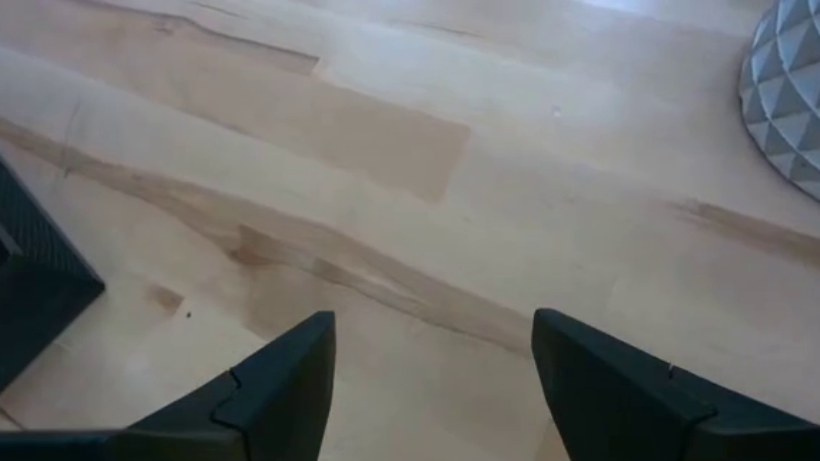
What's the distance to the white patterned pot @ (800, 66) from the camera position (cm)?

In this image, the depth of the white patterned pot is roughly 16.6 cm.

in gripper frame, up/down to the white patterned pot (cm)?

Relative to where the jaws point in the wrist view, the white patterned pot is 6.1 cm up.

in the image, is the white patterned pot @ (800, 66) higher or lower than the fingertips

The white patterned pot @ (800, 66) is higher in the image.

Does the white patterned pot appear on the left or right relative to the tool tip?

Relative to the gripper, the white patterned pot is on the right.

